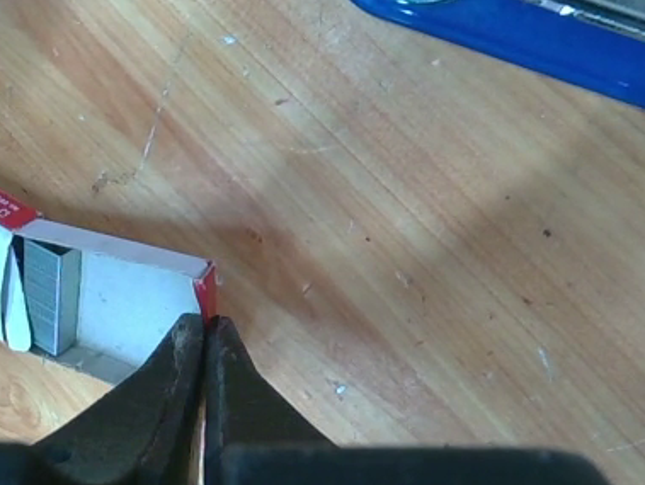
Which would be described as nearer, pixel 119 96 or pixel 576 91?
pixel 576 91

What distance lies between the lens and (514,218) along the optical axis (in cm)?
13.7

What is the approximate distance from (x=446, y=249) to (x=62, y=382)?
4.70 inches

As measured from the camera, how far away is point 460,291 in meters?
0.14

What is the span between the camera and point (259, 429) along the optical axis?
3.27 inches

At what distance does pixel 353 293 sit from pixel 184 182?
0.156ft

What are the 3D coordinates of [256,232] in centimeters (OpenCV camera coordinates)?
(-1.6, -0.2, 15.5)

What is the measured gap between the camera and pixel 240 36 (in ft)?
0.47

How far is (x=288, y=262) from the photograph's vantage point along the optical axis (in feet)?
0.51

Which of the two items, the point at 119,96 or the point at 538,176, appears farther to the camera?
the point at 119,96

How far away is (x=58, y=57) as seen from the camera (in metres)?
0.16

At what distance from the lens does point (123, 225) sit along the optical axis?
0.17 m

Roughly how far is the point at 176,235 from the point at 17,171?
0.05m

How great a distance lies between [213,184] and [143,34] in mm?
38

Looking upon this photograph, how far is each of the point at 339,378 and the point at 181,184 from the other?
6.0 cm

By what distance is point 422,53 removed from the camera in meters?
0.13

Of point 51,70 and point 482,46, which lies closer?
point 482,46

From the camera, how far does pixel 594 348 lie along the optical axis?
0.14 m

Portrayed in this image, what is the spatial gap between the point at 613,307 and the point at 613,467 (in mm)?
36

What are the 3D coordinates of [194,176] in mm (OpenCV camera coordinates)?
(-30, -16, 155)

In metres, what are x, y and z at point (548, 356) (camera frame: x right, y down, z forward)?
(0.046, 0.024, 0.143)

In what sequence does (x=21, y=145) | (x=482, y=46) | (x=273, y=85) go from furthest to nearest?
(x=21, y=145)
(x=273, y=85)
(x=482, y=46)

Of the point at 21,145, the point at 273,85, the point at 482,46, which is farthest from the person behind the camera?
the point at 21,145
